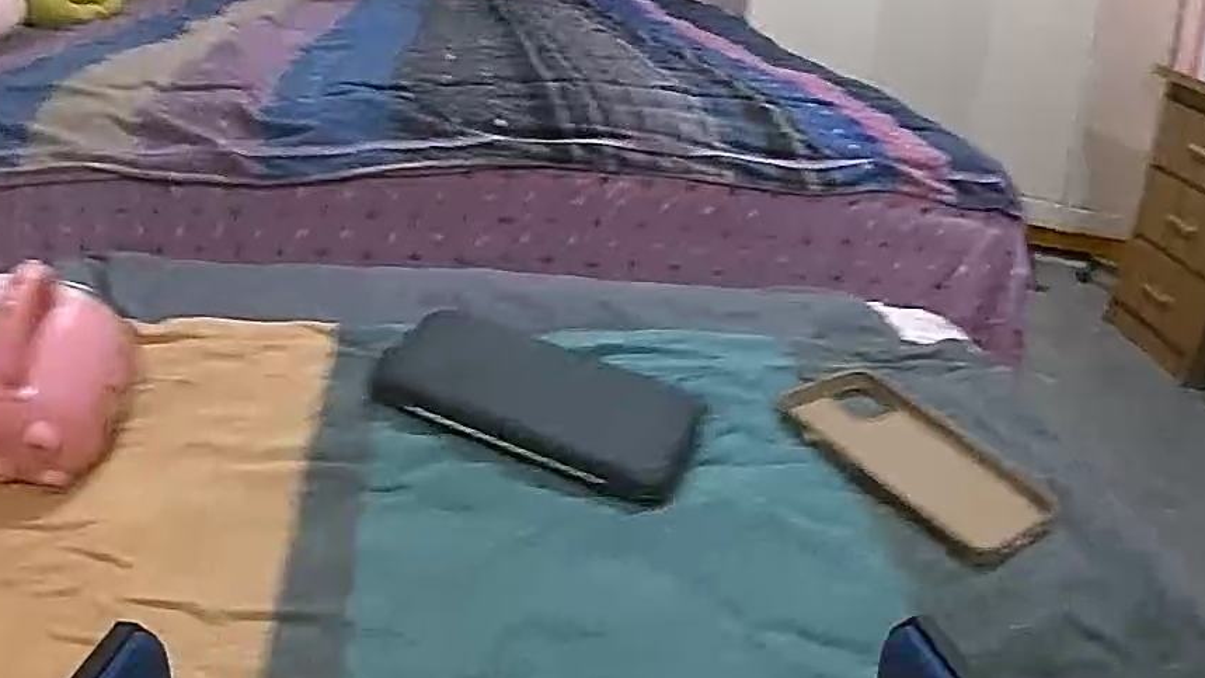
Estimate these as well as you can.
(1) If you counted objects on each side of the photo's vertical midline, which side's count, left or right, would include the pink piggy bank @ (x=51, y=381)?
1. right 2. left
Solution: 2
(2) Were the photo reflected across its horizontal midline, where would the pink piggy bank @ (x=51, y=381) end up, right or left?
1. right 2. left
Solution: 2
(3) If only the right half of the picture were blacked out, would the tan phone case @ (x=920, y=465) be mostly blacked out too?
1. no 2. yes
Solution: 2
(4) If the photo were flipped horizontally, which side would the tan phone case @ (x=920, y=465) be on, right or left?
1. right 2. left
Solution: 2
